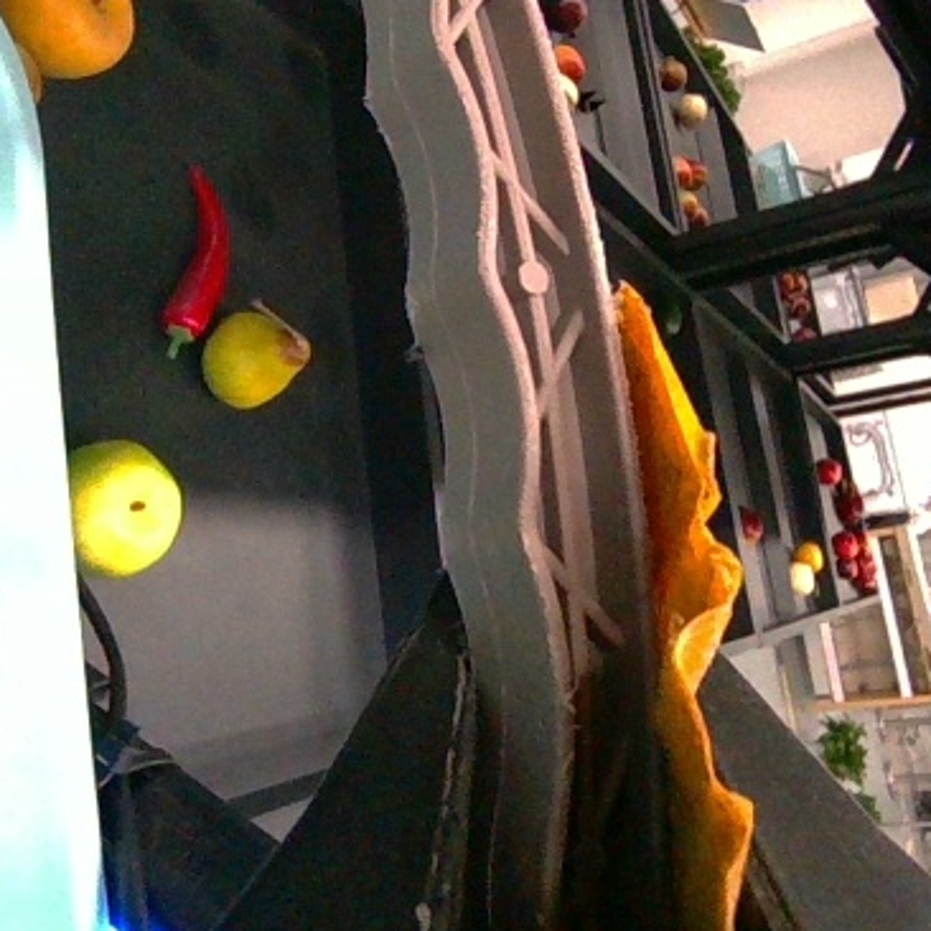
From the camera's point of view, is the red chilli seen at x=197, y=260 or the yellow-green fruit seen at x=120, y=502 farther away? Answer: the red chilli
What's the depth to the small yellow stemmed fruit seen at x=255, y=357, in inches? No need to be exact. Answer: 29 in
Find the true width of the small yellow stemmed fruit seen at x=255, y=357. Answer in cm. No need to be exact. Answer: 7 cm
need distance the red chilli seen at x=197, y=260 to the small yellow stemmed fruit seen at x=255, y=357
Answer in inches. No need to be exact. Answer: 3 in
